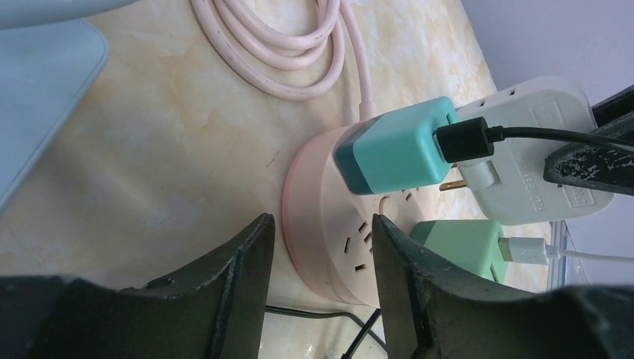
(1) Out of point x=251, y=80 and point x=174, y=88, which is closer in?
Solution: point x=174, y=88
(2) What's the range from the camera to point x=447, y=27 in cm? No need to be exact. Digits only.
Solution: 35
(3) For this image, determine the depth of point x=541, y=230. I need it in cm. No need to be exact. Digits only.
Solution: 49
(4) What's the depth to point x=106, y=102 in cm? No need to be exact. Digits only.
Solution: 12
(5) From the camera, how far is point x=75, y=60 in cm? No need to be exact. Digits only.
Solution: 9
(6) Is distance camera to point x=58, y=275 smaller than 4cm?
Solution: Nope.
